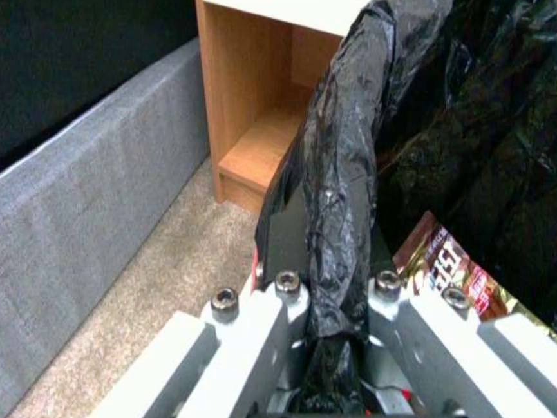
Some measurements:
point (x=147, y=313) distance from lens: 48.1 cm
